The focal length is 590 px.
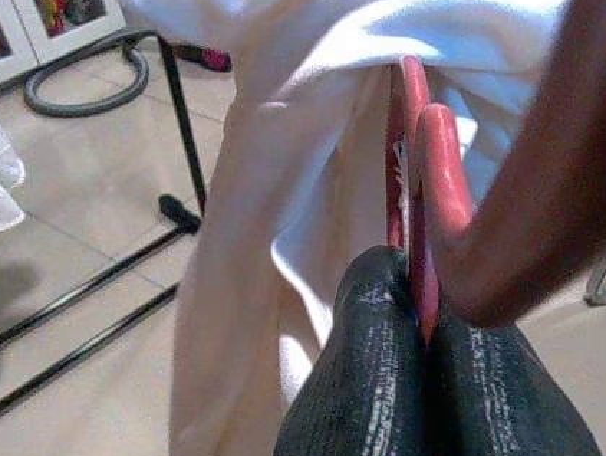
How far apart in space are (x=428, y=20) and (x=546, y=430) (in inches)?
3.48

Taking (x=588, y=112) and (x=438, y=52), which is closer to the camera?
(x=588, y=112)

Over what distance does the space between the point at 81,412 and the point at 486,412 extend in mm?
1018

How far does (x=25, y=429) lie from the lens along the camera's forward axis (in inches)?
37.59

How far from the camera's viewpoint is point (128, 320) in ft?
3.555

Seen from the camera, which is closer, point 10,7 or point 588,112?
point 588,112

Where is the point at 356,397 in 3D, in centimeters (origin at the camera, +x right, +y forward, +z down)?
(0.6, 6.1, 1.8)

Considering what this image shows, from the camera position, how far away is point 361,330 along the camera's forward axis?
0.069 m

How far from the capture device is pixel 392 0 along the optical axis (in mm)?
125

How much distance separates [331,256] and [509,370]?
86 mm

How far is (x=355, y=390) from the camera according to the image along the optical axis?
6.2 centimetres

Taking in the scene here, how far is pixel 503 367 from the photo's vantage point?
0.063m

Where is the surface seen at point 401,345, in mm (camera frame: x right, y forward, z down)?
(12, 67, 14)

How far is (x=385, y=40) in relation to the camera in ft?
0.400

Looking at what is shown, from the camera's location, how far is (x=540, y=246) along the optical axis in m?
0.058

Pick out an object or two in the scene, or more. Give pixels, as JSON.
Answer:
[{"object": "red hanger", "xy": [440, 173]}]
